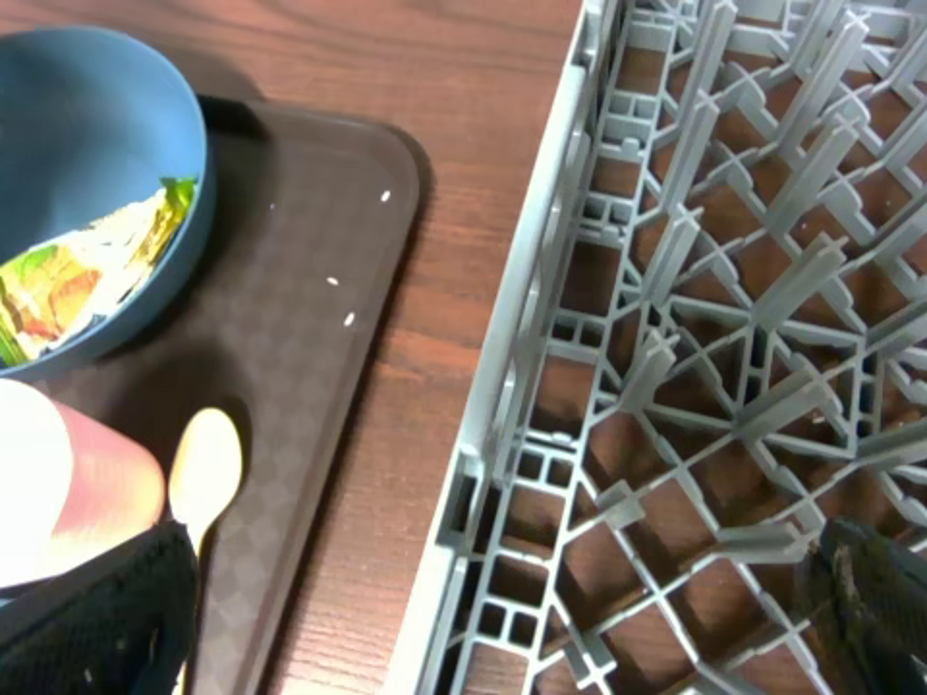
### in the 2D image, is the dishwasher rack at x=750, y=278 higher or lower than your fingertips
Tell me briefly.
The dishwasher rack at x=750, y=278 is higher in the 2D image.

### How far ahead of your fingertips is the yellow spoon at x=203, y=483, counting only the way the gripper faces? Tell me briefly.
6.5 inches more.

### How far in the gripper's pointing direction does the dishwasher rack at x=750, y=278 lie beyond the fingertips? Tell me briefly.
Close to 8.9 inches.

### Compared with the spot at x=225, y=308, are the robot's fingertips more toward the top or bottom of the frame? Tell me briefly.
The robot's fingertips are nearer the bottom of the frame than the spot at x=225, y=308.

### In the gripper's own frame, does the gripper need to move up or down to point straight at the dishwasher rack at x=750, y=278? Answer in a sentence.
Move the gripper down.

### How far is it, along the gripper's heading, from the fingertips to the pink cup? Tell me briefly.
Something like 4.2 inches.

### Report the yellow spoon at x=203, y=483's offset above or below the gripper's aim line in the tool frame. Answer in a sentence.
Move the gripper 4.3 inches down.

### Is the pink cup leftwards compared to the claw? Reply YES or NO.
YES.

